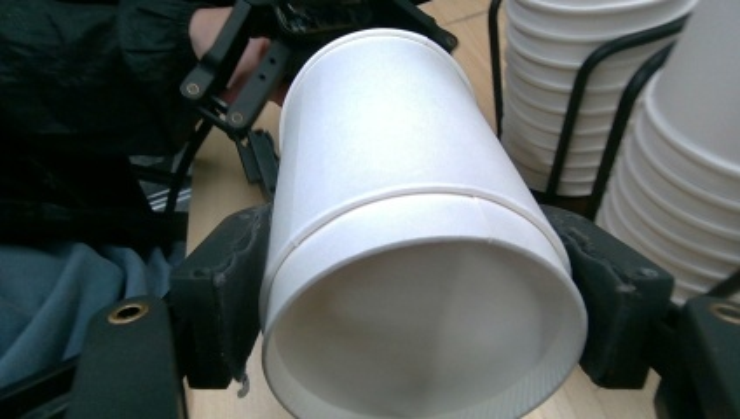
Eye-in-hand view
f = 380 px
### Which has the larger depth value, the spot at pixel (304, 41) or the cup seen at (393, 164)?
the spot at pixel (304, 41)

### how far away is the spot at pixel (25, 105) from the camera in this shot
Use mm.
273 mm

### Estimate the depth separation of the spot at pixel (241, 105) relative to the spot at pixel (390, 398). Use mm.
110 mm

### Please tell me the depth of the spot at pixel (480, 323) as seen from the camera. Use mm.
81 mm

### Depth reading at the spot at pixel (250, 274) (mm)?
77 mm

